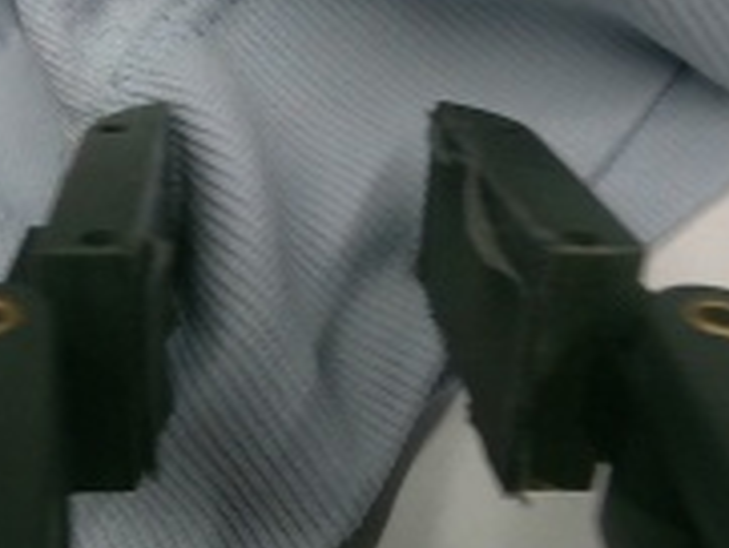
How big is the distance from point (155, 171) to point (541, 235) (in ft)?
0.13

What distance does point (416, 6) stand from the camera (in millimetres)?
119

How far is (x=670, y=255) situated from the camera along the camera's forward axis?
0.12 m

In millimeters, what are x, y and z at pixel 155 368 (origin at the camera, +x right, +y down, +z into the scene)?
(-20, 9, 80)

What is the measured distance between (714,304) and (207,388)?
0.167ft

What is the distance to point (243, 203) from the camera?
0.10 metres

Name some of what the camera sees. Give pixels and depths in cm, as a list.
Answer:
- ribbed cloth (296,231): 10.6 cm

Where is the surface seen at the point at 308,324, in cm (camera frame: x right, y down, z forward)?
(-0.7, 0.6, 10.3)

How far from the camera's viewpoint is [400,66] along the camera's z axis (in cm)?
12.0

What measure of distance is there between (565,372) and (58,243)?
46mm

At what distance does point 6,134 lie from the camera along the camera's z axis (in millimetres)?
118

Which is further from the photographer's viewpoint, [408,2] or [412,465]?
[408,2]

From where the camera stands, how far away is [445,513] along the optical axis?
0.10m

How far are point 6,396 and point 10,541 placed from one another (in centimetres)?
1.4

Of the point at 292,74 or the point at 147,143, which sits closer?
the point at 147,143

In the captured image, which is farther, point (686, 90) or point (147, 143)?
point (686, 90)

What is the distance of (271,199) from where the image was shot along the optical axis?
10.4cm

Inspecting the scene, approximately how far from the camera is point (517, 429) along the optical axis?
0.268 ft
